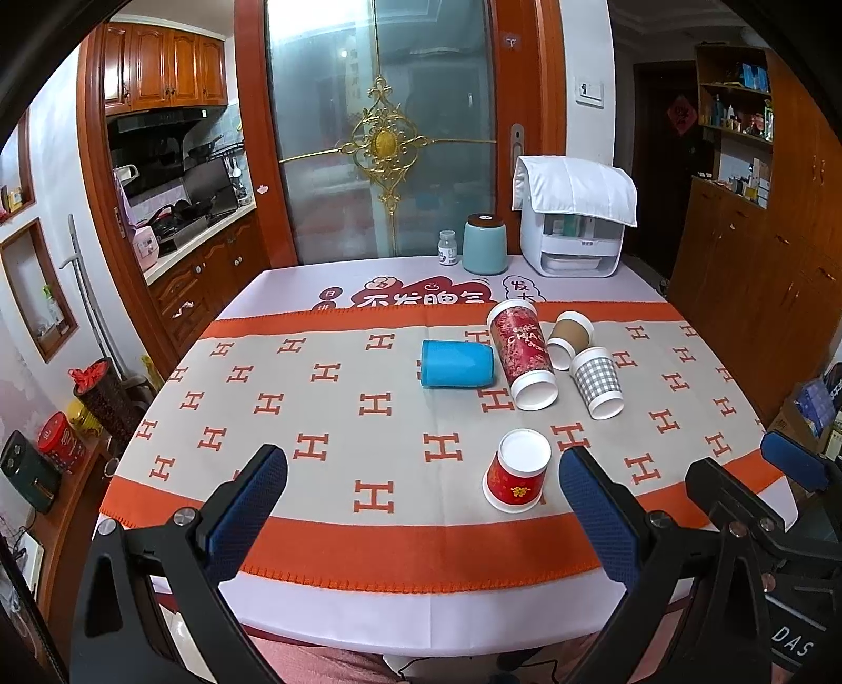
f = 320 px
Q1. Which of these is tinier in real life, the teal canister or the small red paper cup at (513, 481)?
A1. small red paper cup

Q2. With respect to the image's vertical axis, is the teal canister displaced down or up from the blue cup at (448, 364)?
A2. up

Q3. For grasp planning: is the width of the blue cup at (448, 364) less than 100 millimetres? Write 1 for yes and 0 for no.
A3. 1

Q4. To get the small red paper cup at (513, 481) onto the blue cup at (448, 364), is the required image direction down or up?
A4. up

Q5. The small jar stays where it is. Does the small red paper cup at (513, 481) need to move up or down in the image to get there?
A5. up

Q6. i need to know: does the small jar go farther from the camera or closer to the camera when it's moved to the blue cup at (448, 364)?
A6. closer

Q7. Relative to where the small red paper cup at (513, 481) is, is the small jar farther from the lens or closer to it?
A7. farther

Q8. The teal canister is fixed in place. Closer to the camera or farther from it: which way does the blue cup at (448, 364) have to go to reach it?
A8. farther

